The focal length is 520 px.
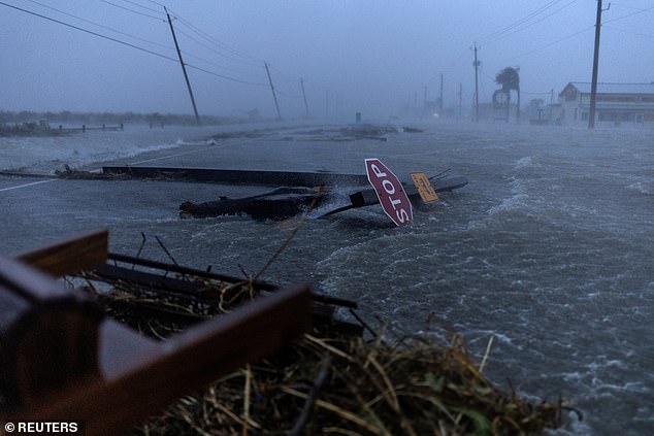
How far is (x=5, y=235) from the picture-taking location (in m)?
7.45

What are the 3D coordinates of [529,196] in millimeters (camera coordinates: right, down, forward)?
(4371, -467, 11211)

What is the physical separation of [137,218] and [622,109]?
8525 cm

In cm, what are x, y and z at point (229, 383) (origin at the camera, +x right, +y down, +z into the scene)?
(-37, 63, 196)

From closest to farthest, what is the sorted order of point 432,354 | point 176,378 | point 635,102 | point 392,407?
point 176,378 < point 392,407 < point 432,354 < point 635,102

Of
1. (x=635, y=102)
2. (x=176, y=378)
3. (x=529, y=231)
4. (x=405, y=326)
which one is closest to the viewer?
(x=176, y=378)

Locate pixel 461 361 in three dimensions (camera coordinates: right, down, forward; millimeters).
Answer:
(467, 497, 1804)

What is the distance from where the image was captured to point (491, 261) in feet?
20.5

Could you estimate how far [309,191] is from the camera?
408 inches

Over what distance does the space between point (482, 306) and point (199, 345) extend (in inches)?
153

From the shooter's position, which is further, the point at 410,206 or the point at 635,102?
the point at 635,102

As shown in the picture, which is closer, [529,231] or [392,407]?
[392,407]

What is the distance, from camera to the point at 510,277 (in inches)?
219

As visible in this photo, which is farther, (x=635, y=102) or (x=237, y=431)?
(x=635, y=102)

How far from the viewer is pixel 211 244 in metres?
7.12

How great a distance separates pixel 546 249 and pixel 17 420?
651cm

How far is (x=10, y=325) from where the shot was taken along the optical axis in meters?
1.16

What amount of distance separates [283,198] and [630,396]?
6760mm

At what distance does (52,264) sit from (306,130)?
56271 millimetres

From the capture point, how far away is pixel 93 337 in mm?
1246

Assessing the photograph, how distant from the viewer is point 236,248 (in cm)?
693

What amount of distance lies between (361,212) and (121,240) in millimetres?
4094

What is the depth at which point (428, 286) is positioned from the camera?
5328mm
